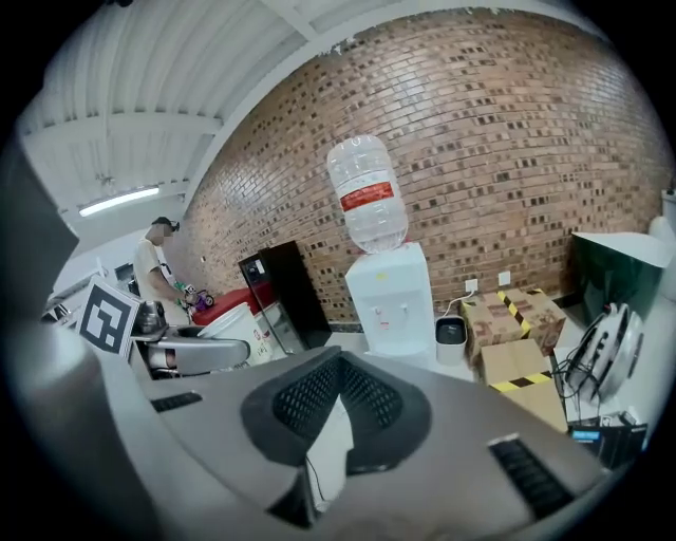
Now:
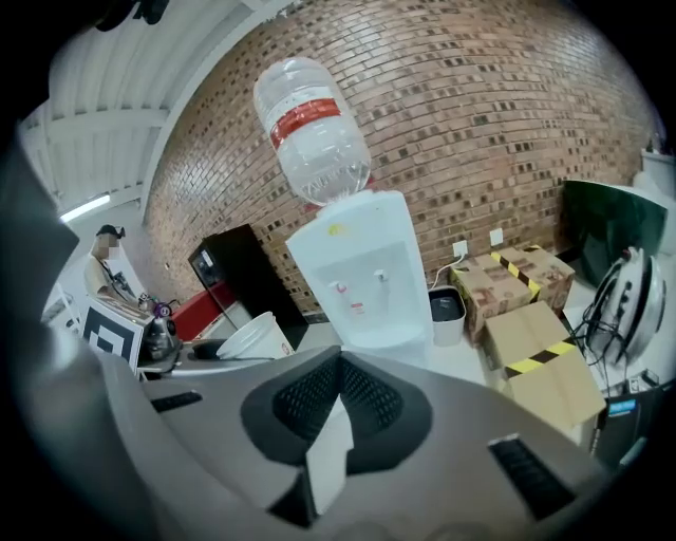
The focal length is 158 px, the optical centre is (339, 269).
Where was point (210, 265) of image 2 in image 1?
[261, 273]
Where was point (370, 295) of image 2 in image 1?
[395, 318]
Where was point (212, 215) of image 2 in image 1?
[260, 225]
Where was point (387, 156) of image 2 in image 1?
[419, 204]
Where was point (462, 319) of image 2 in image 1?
[463, 344]
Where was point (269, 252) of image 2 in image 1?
[309, 266]
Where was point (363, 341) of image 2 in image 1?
[384, 349]
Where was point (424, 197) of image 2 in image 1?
[445, 240]
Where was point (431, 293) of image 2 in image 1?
[441, 320]
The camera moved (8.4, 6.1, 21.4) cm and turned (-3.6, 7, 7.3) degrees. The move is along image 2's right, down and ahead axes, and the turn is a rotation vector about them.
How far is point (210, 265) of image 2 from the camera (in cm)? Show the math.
In image 1: (261, 273)
Lens distortion: too large to triangulate
Depth by eye ≈ 81.8 cm
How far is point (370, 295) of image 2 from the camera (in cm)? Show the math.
In image 1: (395, 318)
Lens distortion: small
Corrected for the turn = (395, 318) rotated by (3.6, -7, -7.3) degrees = (378, 300)
Disparity in x = 378 - 370 = 8 px, too small to triangulate
Depth by eye ≈ 41.2 cm
